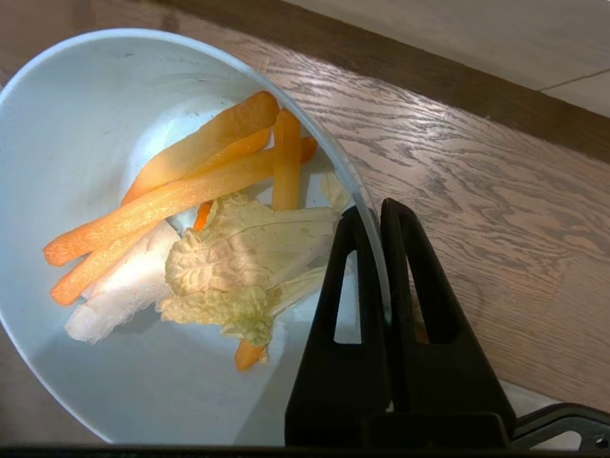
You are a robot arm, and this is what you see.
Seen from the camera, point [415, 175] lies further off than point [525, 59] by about 26.7 centimeters.
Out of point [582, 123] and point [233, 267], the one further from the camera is point [582, 123].
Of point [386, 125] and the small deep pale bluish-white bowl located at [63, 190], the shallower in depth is the small deep pale bluish-white bowl located at [63, 190].
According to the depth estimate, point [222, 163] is 12.8 centimeters from the camera.
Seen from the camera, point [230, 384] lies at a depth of 14.8 centimeters.
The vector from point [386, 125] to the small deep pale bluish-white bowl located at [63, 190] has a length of 60.6 centimeters.
